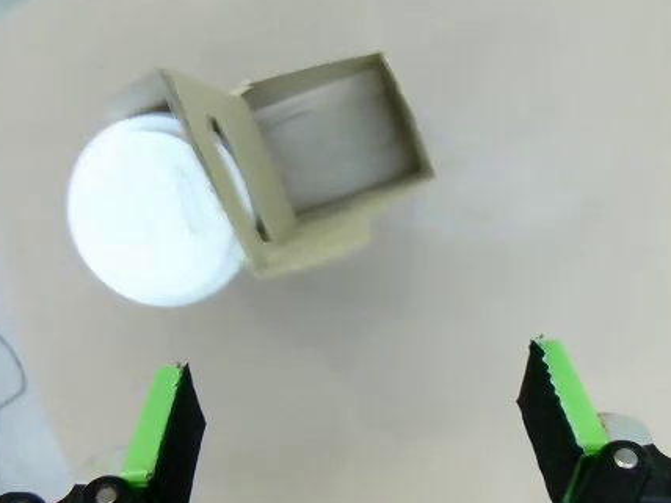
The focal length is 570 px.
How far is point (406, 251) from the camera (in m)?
0.422
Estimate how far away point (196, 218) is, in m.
0.246
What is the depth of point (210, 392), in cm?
44.4
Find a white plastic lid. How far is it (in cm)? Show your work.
Pixel: (149, 226)
Edge pixels: (101, 132), (187, 303)
Apparent size = √((187 - 101)² + (303 - 132)²) = 191 px
Actual size ≈ 8.8 cm
Distance = focal length × actual size / apparent size = 570 × 8.8 / 191 = 26.3 cm
